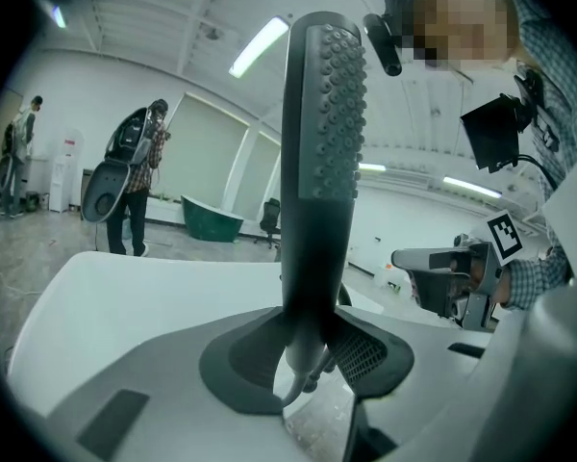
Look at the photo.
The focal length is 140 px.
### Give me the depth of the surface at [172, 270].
~609 mm

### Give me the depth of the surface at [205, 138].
~2718 mm

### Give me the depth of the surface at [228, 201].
~3467 mm

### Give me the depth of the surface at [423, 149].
~2052 mm

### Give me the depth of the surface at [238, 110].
~2828 mm

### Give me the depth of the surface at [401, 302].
~2539 mm

